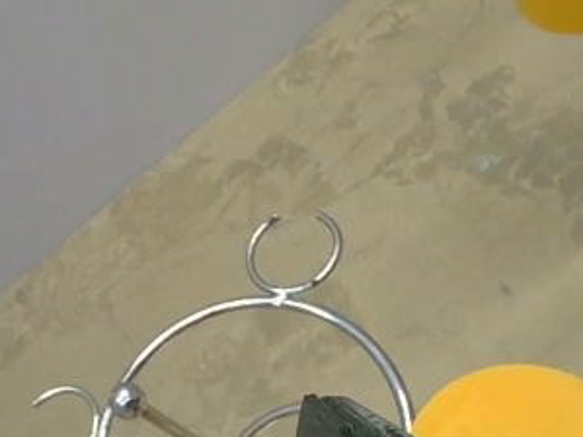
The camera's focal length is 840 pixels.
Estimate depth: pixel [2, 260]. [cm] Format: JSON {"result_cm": 79.1}
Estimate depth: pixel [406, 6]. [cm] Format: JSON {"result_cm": 78.3}
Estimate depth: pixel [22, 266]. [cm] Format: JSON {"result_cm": 80.6}
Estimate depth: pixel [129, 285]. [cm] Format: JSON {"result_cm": 74.4}
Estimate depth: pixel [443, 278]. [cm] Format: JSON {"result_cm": 62.8}
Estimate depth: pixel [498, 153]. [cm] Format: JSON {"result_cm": 66.4}
